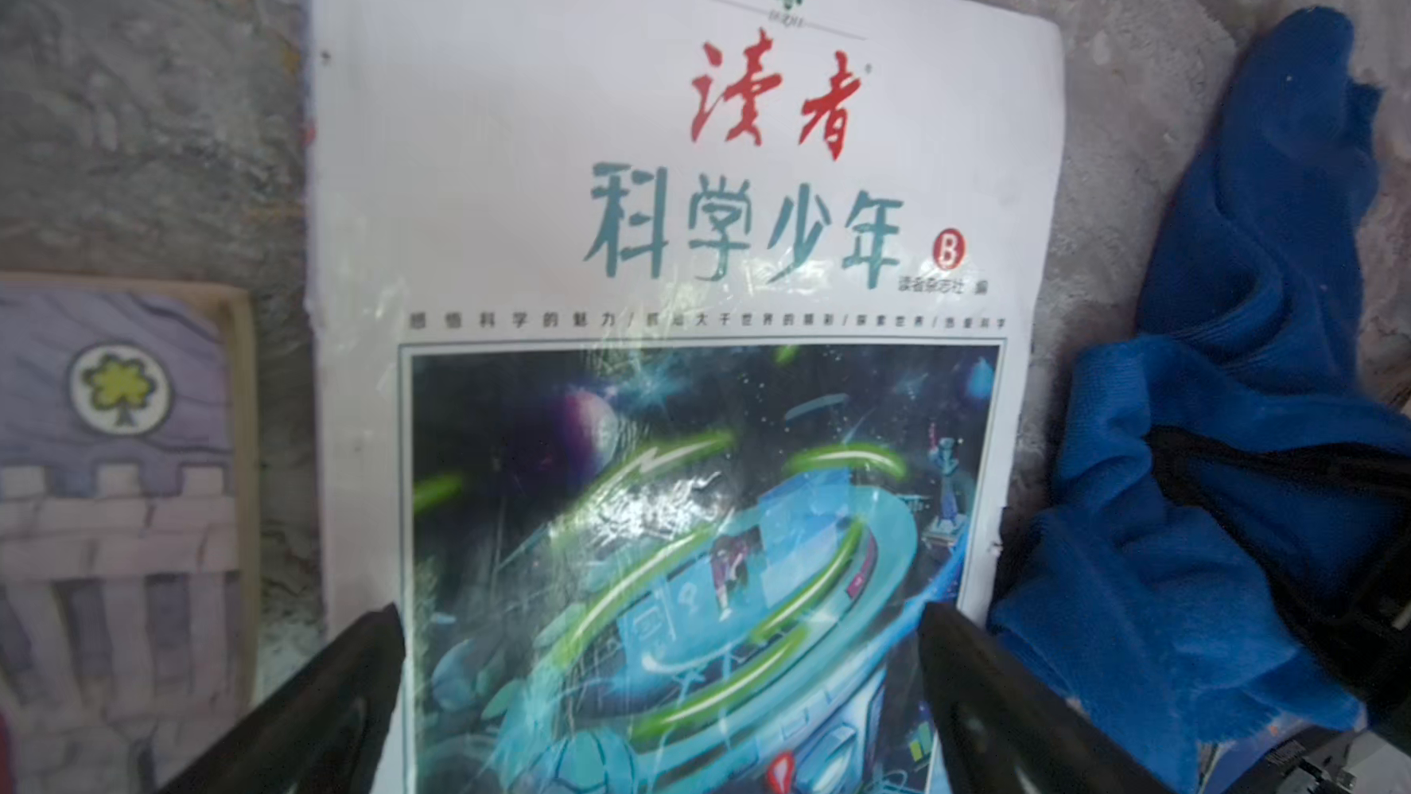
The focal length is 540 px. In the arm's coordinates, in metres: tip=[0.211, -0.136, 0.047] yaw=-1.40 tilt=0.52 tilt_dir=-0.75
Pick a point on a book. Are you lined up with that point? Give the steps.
Book: at (685, 161)
Where the gripper would land: (601, 537)
Error right in the image ≈ 0.021 m
Error up in the image ≈ 0.081 m
Image right, in the arm's axes = (cos(yaw), sin(yaw)) = (cos(-1.40), sin(-1.40)) = (0.170, -0.985)
Image up, in the arm's axes = (-sin(yaw), cos(yaw)) = (0.985, 0.170)
Move = error right × image right + error up × image up = 0.021 × (0.170, -0.985) + 0.081 × (0.985, 0.170) = (0.083, -0.007) m
New position = tip + move = (0.211, -0.136) + (0.083, -0.007) = (0.294, -0.143) m
Distance to move = √(0.083² + (-0.007)²) = 0.083 m
Lined up (within 0.02 m)? 0.083 ≥ 0.02, so no
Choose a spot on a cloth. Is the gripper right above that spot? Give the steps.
Cloth: at (1136, 614)
Where the gripper would land: (601, 537)
Error right in the image ≈ 0.147 m
Error up in the image ≈ -0.037 m
Image right, in the arm's axes = (cos(yaw), sin(yaw)) = (cos(-1.40), sin(-1.40)) = (0.170, -0.985)
Image up, in the arm's axes = (-sin(yaw), cos(yaw)) = (0.985, 0.170)
Move = error right × image right + error up × image up = 0.147 × (0.170, -0.985) + (-0.037) × (0.985, 0.170) = (-0.011, -0.151) m
New position = tip + move = (0.211, -0.136) + (-0.011, -0.151) = (0.200, -0.287) m
Distance to move = √((-0.011)² + (-0.151)²) = 0.151 m
Lined up (within 0.02 m)? 0.151 ≥ 0.02, so no
